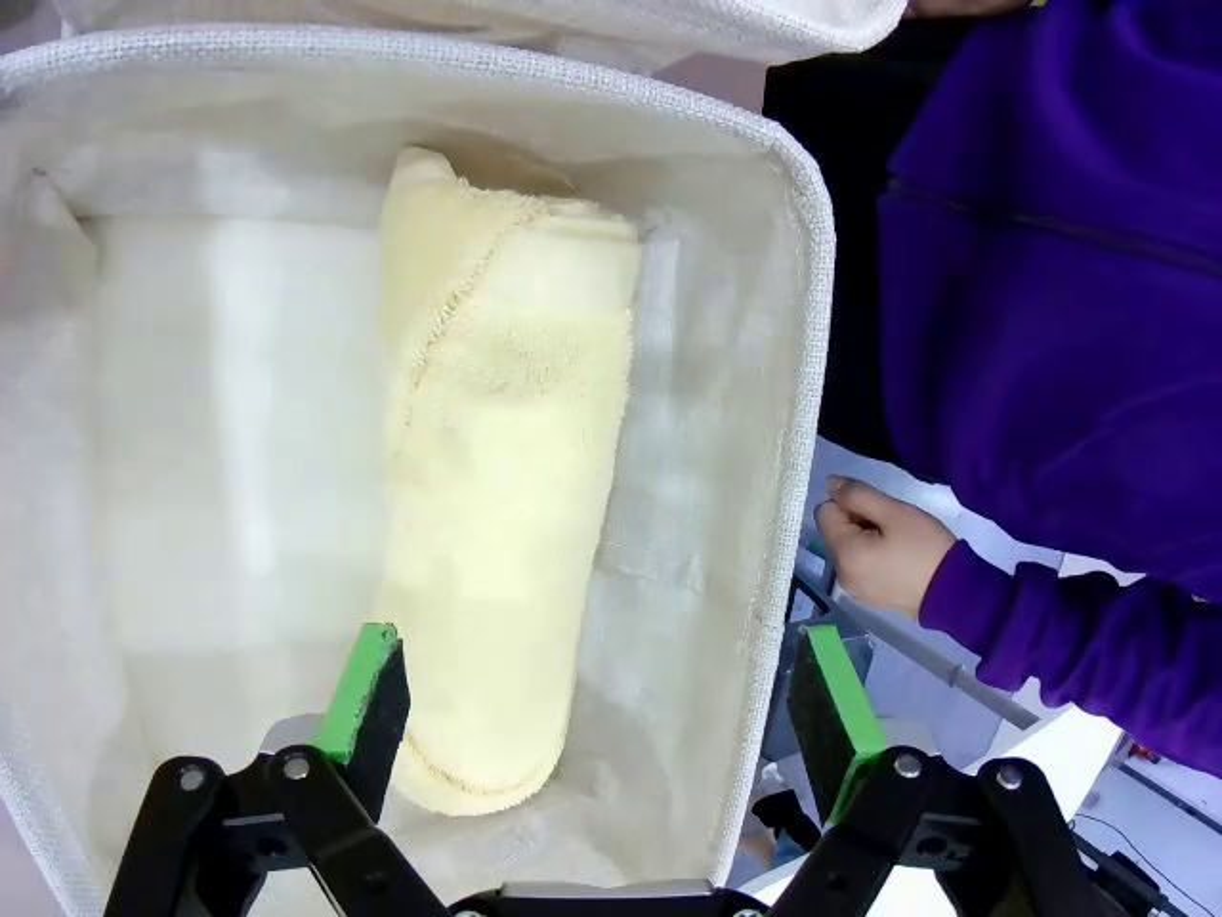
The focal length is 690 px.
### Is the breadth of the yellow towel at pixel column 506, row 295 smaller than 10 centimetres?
yes

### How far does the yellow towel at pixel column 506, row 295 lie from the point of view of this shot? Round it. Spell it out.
seventeen centimetres

